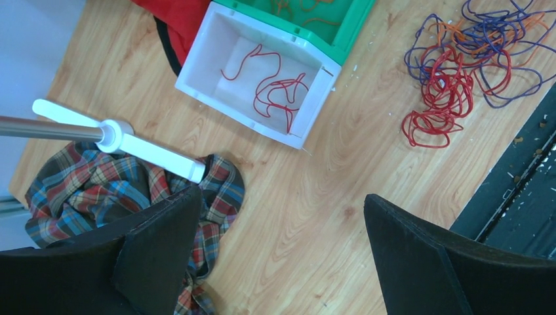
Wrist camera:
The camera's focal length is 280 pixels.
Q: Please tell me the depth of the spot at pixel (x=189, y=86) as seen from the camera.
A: 36.9cm
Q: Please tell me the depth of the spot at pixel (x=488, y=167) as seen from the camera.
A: 34.5cm
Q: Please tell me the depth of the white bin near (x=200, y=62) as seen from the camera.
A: 37.8cm
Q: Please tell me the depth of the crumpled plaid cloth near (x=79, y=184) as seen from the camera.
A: 43.3cm
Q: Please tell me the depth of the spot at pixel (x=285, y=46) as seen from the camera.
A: 35.7cm
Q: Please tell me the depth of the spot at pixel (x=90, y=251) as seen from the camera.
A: 6.6cm
